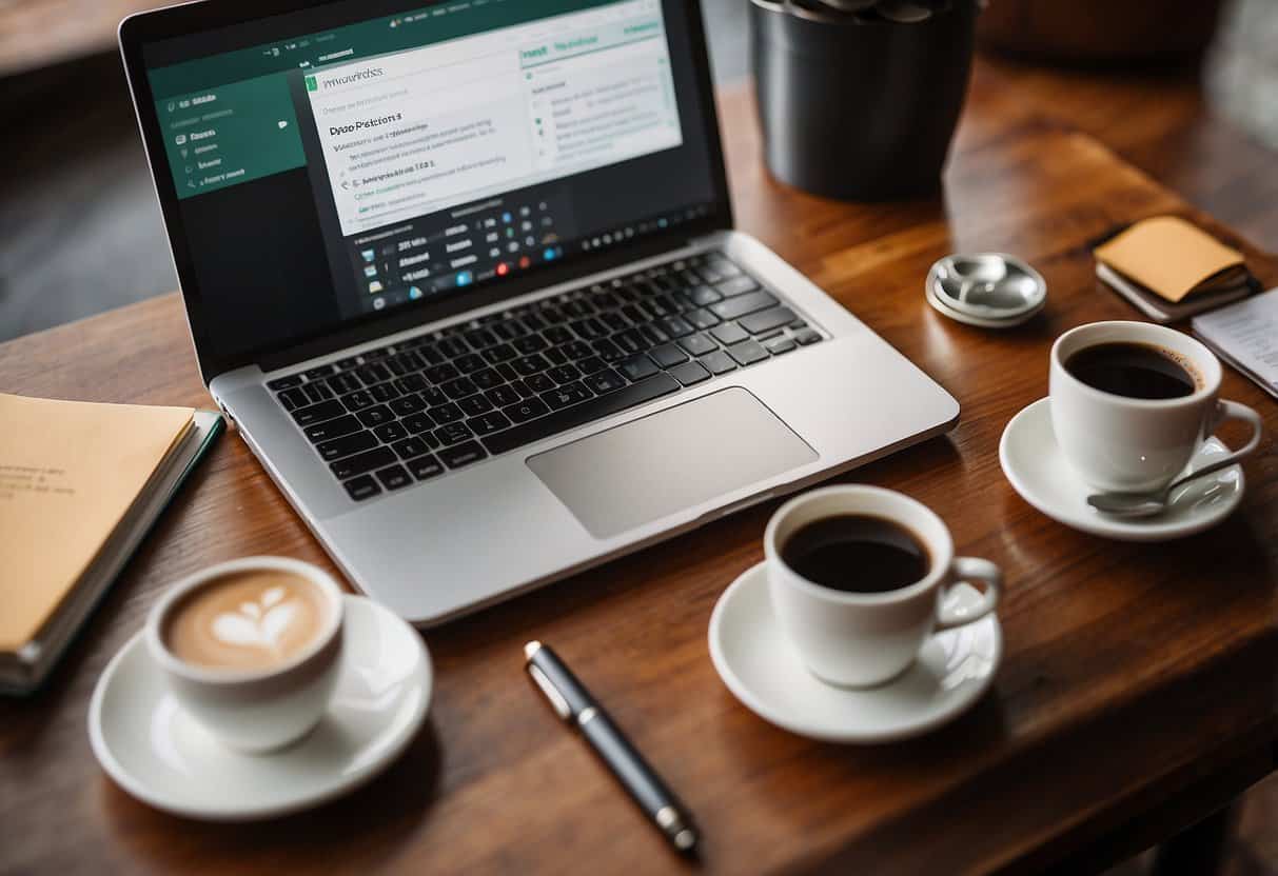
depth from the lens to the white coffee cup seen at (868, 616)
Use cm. Somewhere near 77.8 cm.
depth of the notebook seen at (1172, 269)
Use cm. Somewhere near 107.1 cm.
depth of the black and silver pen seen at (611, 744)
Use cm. Somewhere near 80.7 cm.
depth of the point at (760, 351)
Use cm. Somewhere near 102.2 cm.
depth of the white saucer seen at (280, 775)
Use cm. Somewhere near 78.9 cm.
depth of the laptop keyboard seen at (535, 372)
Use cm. Somewhere near 100.8 cm.
